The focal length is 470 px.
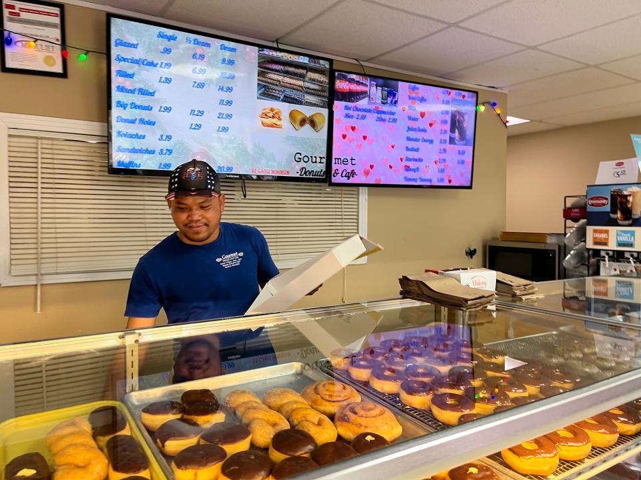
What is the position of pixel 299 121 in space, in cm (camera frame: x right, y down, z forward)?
(-14, -78, 313)

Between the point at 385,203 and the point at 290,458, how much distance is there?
10.4 feet

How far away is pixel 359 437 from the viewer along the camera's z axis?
2.72ft

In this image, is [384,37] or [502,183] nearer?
[384,37]

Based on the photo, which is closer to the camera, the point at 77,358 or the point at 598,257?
the point at 77,358

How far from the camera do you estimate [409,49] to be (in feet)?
10.9

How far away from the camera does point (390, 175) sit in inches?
141

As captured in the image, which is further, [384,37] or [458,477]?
[384,37]

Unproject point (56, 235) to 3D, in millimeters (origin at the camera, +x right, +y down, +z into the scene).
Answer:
(-1429, -23, 2570)

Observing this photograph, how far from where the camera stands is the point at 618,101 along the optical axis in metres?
4.79

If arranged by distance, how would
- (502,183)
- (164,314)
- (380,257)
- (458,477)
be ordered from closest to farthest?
(458,477), (164,314), (380,257), (502,183)

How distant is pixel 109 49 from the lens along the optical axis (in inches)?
96.3

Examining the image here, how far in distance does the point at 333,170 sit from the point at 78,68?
165cm

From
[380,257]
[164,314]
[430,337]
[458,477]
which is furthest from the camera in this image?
[380,257]

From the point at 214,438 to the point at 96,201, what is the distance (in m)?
2.19

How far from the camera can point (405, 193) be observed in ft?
12.9

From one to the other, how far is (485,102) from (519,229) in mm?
3326

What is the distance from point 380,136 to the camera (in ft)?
11.5

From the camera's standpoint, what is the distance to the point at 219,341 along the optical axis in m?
1.22

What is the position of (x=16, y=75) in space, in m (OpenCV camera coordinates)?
(-1.55, -0.84, 2.42)

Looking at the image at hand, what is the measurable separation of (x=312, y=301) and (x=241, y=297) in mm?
1482

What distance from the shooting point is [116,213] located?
2.74 meters

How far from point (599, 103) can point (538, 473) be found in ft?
16.1
